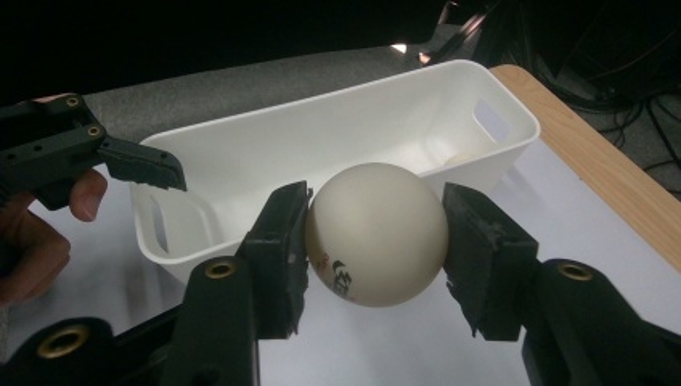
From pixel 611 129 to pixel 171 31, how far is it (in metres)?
1.564

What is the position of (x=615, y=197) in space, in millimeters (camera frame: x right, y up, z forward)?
(292, -5, 366)

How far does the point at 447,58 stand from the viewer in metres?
1.332

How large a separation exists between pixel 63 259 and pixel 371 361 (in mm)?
207

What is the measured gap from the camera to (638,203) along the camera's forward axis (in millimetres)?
361

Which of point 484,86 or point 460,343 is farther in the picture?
point 484,86

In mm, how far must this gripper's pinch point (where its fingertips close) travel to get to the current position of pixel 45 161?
152

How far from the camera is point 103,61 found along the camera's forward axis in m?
1.018

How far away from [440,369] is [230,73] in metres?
1.371

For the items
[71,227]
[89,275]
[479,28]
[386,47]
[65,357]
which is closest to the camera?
[65,357]

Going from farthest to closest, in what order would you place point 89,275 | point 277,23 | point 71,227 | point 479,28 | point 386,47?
point 386,47 > point 479,28 > point 277,23 > point 71,227 > point 89,275

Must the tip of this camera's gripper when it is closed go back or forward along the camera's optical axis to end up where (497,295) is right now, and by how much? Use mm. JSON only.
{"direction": "back", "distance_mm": 40}

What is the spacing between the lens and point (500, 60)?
1.381m

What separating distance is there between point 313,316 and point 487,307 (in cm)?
21.0

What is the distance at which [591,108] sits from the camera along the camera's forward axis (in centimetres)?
136.0

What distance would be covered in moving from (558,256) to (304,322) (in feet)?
0.734

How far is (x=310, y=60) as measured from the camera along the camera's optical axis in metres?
1.441

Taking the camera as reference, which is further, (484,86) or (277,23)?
(277,23)

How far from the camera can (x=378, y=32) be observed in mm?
1229

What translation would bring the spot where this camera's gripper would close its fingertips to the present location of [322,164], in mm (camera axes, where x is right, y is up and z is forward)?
(-25, 32, 212)

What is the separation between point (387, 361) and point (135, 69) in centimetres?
117.0

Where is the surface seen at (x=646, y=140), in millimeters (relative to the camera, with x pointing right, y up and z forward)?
(1138, 192, 1287)

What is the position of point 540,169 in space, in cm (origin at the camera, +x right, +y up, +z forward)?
(20.6, 2.3, 35.6)

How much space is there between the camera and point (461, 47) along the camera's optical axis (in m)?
1.369

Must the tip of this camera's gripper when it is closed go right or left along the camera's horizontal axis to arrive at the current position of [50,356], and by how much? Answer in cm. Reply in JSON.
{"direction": "left", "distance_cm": 5.2}

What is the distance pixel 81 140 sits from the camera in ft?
0.537

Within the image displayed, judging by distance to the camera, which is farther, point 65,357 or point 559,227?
point 559,227
